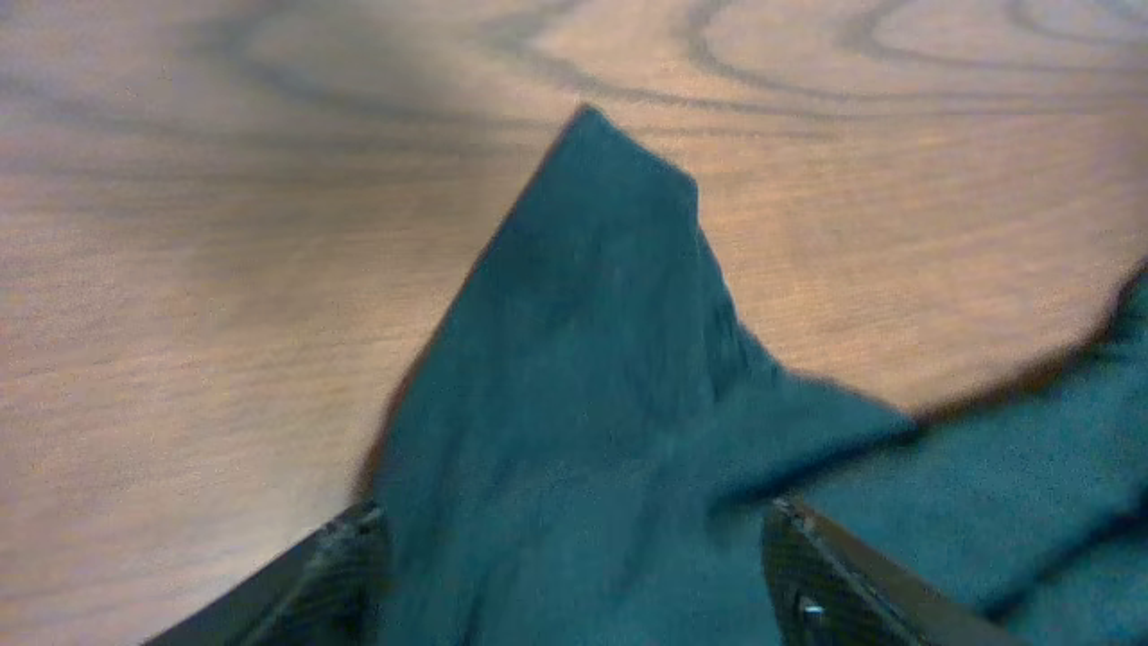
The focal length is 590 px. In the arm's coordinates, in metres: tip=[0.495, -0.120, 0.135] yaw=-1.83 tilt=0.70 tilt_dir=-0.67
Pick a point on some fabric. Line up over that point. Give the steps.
Fabric: at (603, 433)
Where the gripper would land: (462, 471)
Offset right in the picture: about 0.056 m
Offset up in the picture: about 0.014 m
Picture right, in the arm's axes = (cos(yaw), sin(yaw)) = (cos(-1.83), sin(-1.83)) = (-0.256, -0.967)
Picture up, in the arm's axes = (-sin(yaw), cos(yaw)) = (0.967, -0.256)
Move = offset right * picture right + offset up * picture up = 0.056 * (-0.256, -0.967) + 0.014 * (0.967, -0.256) = (-0.001, -0.058) m
New position = tip + move = (0.495, -0.120) + (-0.001, -0.058) = (0.494, -0.178) m
Length of the move = sqrt((-0.001)^2 + (-0.058)^2) = 0.058 m
Already lined up (within 0.02 m)? 0.058 >= 0.02, so no
